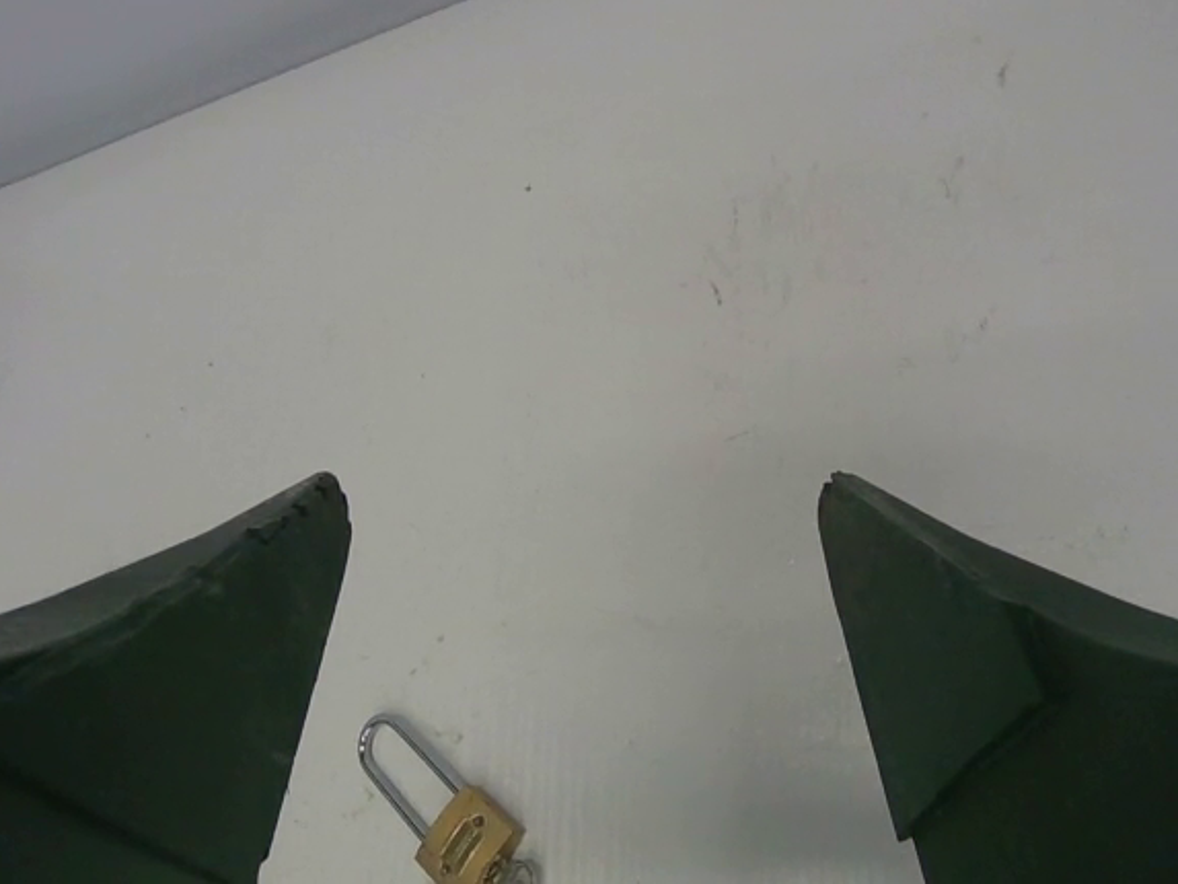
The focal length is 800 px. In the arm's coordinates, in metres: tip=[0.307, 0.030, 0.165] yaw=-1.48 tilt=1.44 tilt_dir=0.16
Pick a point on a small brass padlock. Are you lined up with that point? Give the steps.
Small brass padlock: at (469, 843)
Spot straight below the gripper: (773, 659)
Offset right in the image ≈ -0.106 m
Offset up in the image ≈ -0.054 m
Image right, in the arm's axes = (cos(yaw), sin(yaw)) = (cos(-1.48), sin(-1.48)) = (0.091, -0.996)
Image up, in the arm's axes = (-sin(yaw), cos(yaw)) = (0.996, 0.091)
Move = offset right × image right + offset up × image up = -0.106 × (0.091, -0.996) + (-0.054) × (0.996, 0.091) = (-0.063, 0.101) m
Goal = tip + move = (0.307, 0.030) + (-0.063, 0.101) = (0.244, 0.131) m
Length of the move = √((-0.063)² + 0.101²) = 0.119 m
Lined up (within 0.02 m)? 0.119 ≥ 0.02, so no
